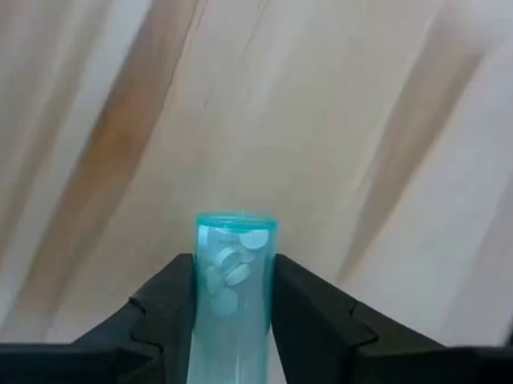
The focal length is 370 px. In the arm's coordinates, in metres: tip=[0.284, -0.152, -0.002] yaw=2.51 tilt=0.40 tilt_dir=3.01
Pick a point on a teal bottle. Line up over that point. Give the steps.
Teal bottle: pixel (234, 286)
Spot straight below the gripper: (237, 272)
Error right in the picture ≈ -0.008 m
Error up in the picture ≈ 0.002 m
Picture right, in the arm's axes = (cos(yaw), sin(yaw)) = (cos(2.51), sin(2.51)) = (-0.807, 0.590)
Picture up, in the arm's axes = (-sin(yaw), cos(yaw)) = (-0.590, -0.807)
Move = error right × picture right + error up × picture up = -0.008 × (-0.807, 0.590) + 0.002 × (-0.590, -0.807) = (0.005, -0.006) m
New position = tip + move = (0.284, -0.152) + (0.005, -0.006) = (0.289, -0.158) m
Distance to move = √(0.005² + (-0.006)²) = 0.008 m
Lined up already (within 0.02 m)? 0.008 < 0.02, so yes
